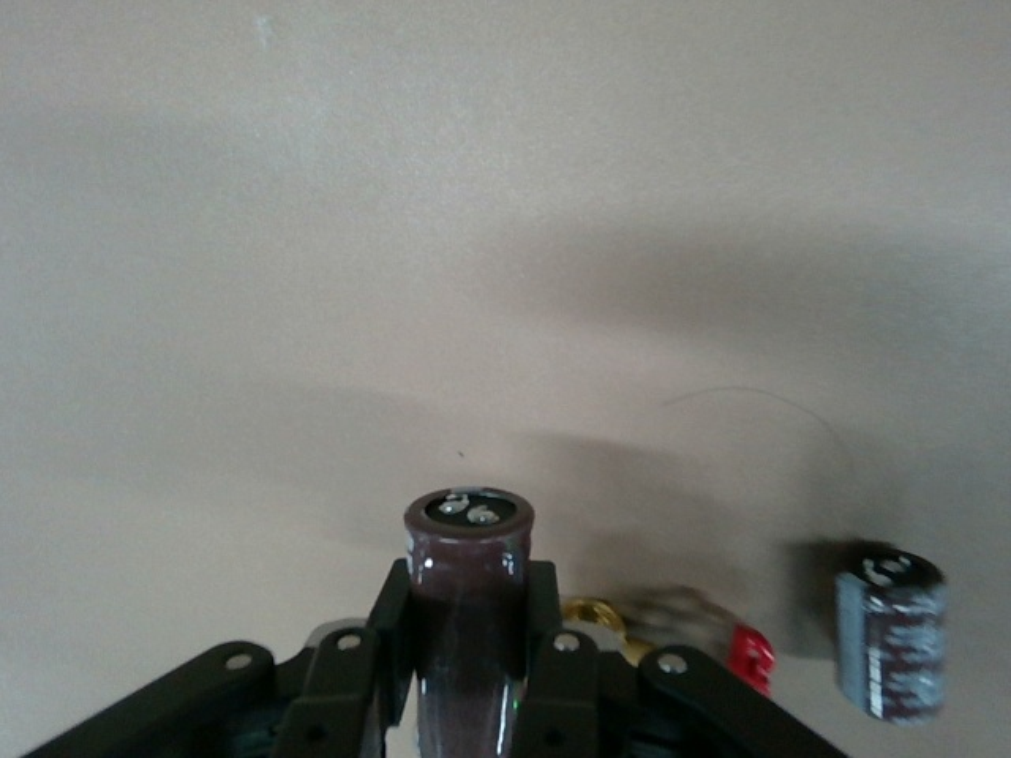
Imagine a barrier running down the left edge of the frame. Which would be nearer to it sideways, the dark purple capacitor at (468, 532) or the dark striped capacitor at (890, 591)? Answer in JSON.
Answer: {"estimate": "the dark purple capacitor"}
Horizontally in the camera view, the space between the dark purple capacitor at (468, 532) and the dark striped capacitor at (890, 591) lies on which side of the dark purple capacitor at (468, 532), left or right? Answer in JSON.
Answer: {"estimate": "right"}
